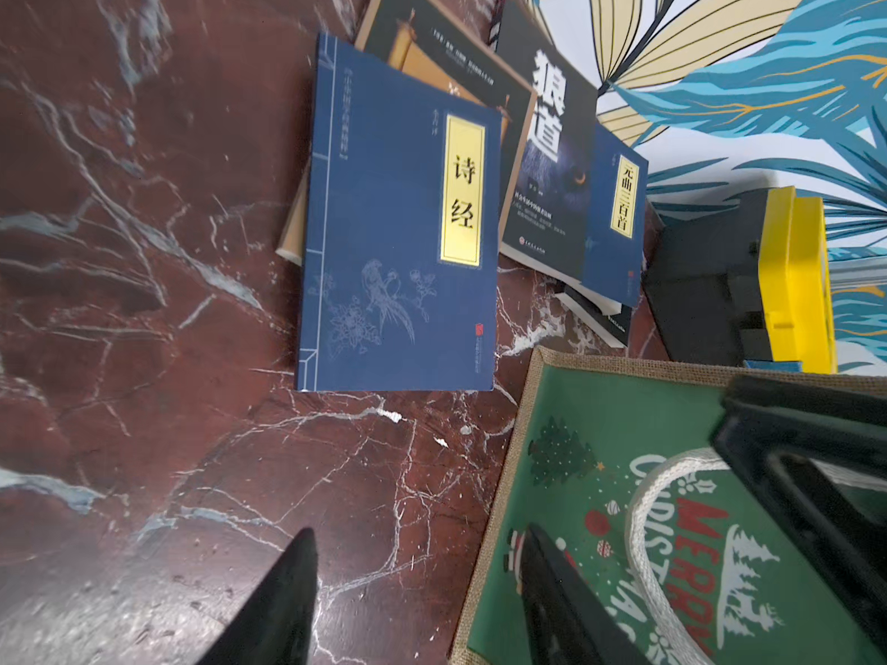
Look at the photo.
**In which direction and by how much should the end effector translate sideways to align with the brown book @ column 410, row 31, in centimetres? Use signs: + is left.**
+0.5

**In which direction and by how much should the end effector translate sideways to align with the navy book @ column 403, row 191, in centimetres? Use signs: + is left.**
+0.9

**Should the gripper go up or down in the onboard camera view so it's aimed squarely at the navy book @ column 403, row 191?**
up

**Homework: in the wrist camera image, how far above or below the gripper axis is the brown book @ column 410, row 31, in centimetres? Positive means down.**
-14.1

**tcp to the brown book @ column 410, row 31 along the approach axis, how far
(in centimetres)**
25.5

